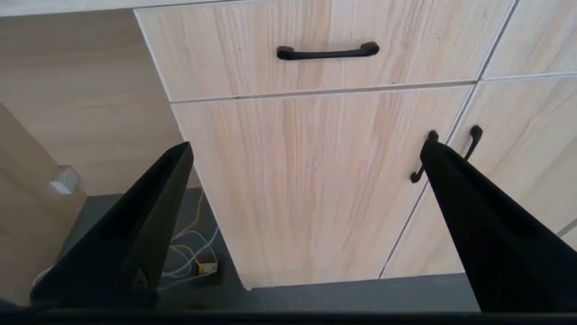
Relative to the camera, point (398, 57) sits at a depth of 40 cm.
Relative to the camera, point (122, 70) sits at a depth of 87 cm.
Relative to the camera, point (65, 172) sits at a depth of 115 cm.
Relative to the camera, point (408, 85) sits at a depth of 44 cm.
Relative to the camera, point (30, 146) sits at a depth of 103 cm.
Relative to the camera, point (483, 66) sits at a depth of 43 cm.
